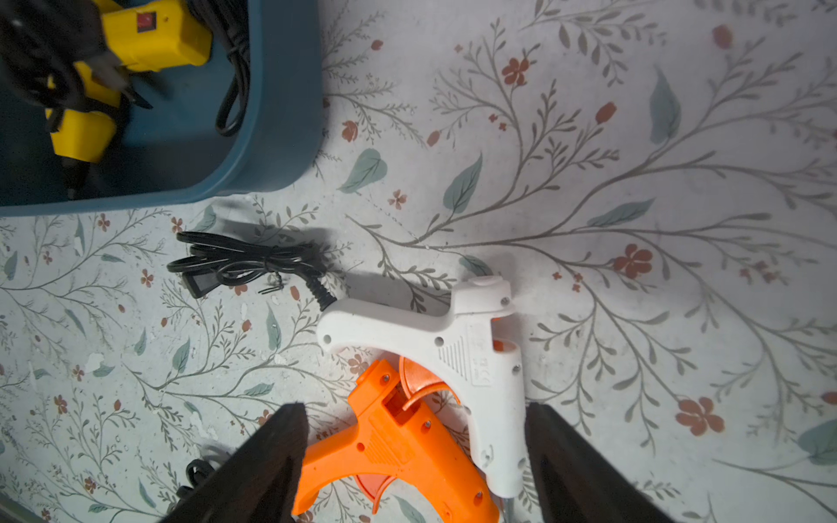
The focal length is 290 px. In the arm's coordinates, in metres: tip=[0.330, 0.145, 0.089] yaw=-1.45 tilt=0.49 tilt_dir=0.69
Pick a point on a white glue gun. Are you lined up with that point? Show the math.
White glue gun: at (451, 344)
Spot straight below the gripper: (447, 355)
Offset right in the image ≈ 0.002 m
Offset up in the image ≈ 0.006 m
Image right, in the arm's axes = (cos(yaw), sin(yaw)) = (cos(-1.45), sin(-1.45)) = (0.121, -0.993)
Image up, in the arm's axes = (-sin(yaw), cos(yaw)) = (0.993, 0.121)
Move = offset right × image right + offset up × image up = 0.002 × (0.121, -0.993) + 0.006 × (0.993, 0.121) = (0.006, -0.001) m
Target = tip + move = (0.330, 0.145) + (0.006, -0.001) = (0.336, 0.144) m
Length of the move = √(0.006² + (-0.001)²) = 0.006 m
Lined up (within 0.02 m)? 0.006 < 0.02, so yes
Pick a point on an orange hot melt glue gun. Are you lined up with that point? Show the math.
Orange hot melt glue gun: at (399, 443)
Spot straight below the gripper: (447, 355)
Offset right in the image ≈ -0.026 m
Offset up in the image ≈ -0.051 m
Image right, in the arm's axes = (cos(yaw), sin(yaw)) = (cos(-1.45), sin(-1.45)) = (0.121, -0.993)
Image up, in the arm's axes = (-sin(yaw), cos(yaw)) = (0.993, 0.121)
Move = offset right × image right + offset up × image up = -0.026 × (0.121, -0.993) + (-0.051) × (0.993, 0.121) = (-0.054, 0.020) m
Target = tip + move = (0.330, 0.145) + (-0.054, 0.020) = (0.276, 0.165) m
Length of the move = √((-0.054)² + 0.020²) = 0.058 m
Lined up (within 0.02 m)? 0.058 ≥ 0.02, so no
